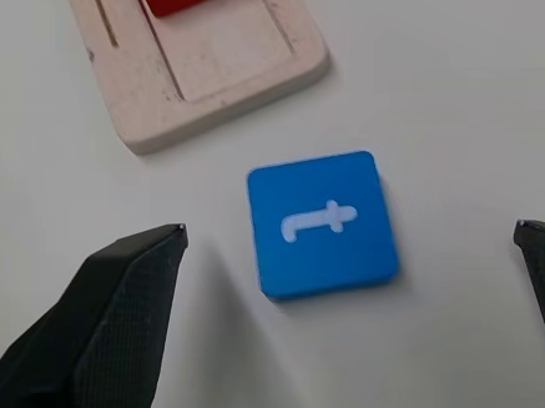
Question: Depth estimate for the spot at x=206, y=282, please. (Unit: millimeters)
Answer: 124

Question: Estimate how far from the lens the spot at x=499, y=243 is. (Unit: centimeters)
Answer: 11.9

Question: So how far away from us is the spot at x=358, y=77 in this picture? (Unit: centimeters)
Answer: 14.3

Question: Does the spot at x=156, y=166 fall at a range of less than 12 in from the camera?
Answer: Yep

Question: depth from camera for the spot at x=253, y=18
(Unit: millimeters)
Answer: 151

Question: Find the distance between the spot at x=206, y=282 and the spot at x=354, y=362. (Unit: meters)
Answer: 0.041

